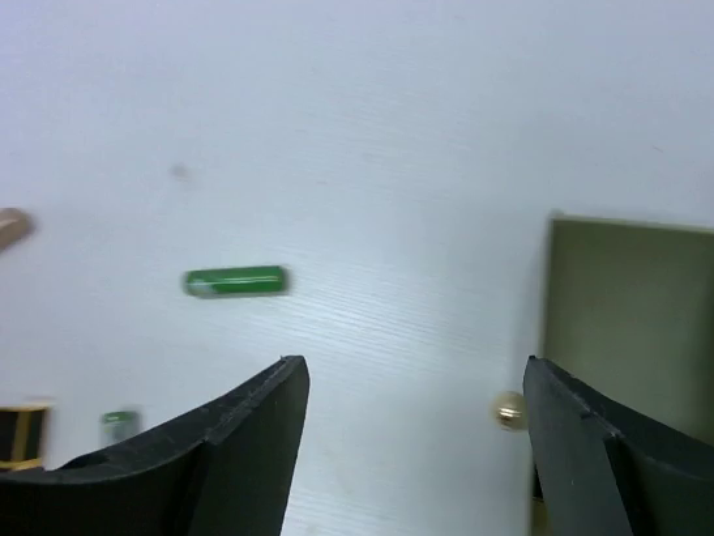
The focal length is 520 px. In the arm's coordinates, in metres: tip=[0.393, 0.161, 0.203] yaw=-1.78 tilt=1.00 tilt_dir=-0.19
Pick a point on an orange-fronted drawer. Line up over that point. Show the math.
Orange-fronted drawer: pixel (641, 310)
Spot straight below the gripper: (426, 368)
Error right in the picture ≈ 0.134 m
Error up in the picture ≈ 0.035 m
Picture right, in the arm's axes = (cos(yaw), sin(yaw)) = (cos(-1.78), sin(-1.78)) = (-0.208, -0.978)
Picture up, in the arm's axes = (-sin(yaw), cos(yaw)) = (0.978, -0.208)
Move = error right · picture right + error up · picture up = 0.134 · (-0.208, -0.978) + 0.035 · (0.978, -0.208) = (0.006, -0.138) m
Goal = tip + move = (0.393, 0.161) + (0.006, -0.138) = (0.399, 0.023) m
Distance to move = √(0.006² + (-0.138)²) = 0.138 m
Already lined up (within 0.02 m)? 0.138 ≥ 0.02, so no
